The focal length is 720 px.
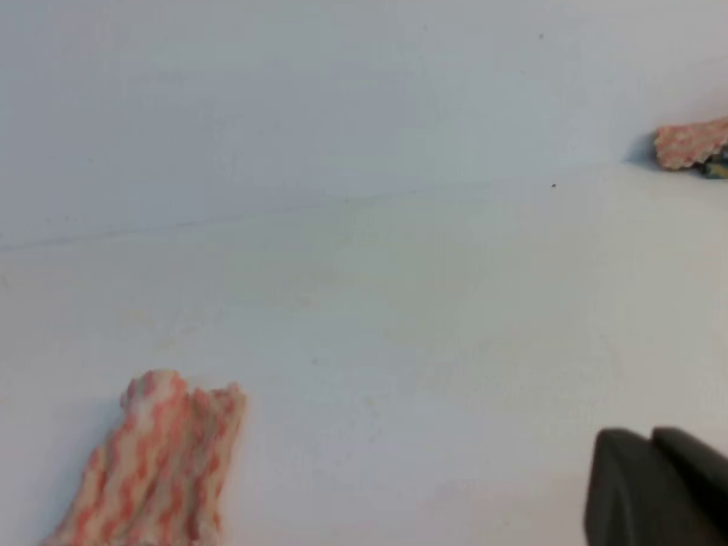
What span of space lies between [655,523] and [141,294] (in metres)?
0.45

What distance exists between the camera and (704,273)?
499 mm

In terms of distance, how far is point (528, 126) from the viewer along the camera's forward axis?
0.62 meters

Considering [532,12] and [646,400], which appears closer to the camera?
[646,400]

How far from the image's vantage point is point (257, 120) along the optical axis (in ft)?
1.82

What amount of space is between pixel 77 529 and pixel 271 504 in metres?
0.09

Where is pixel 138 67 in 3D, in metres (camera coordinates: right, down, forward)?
(-0.159, -0.145, 0.510)

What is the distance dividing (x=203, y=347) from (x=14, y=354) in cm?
11.6

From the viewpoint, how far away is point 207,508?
0.32 m

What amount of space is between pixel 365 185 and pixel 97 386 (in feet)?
0.94

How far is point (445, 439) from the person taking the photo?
37.1cm

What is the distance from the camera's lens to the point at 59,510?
337 millimetres

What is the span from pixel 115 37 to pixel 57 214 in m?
0.15

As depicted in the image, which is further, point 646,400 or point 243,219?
point 243,219

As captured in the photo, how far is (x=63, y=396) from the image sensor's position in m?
0.41

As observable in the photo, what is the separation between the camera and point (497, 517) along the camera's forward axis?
1.077 ft

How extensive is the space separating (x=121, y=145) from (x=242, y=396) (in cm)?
25.1

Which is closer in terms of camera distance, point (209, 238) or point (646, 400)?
point (646, 400)

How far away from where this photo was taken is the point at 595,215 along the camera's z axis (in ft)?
1.89

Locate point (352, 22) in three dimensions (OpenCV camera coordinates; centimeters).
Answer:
(-0.9, -18.3, 52.9)

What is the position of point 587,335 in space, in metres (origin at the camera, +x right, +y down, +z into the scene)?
(0.135, 0.038, 0.443)
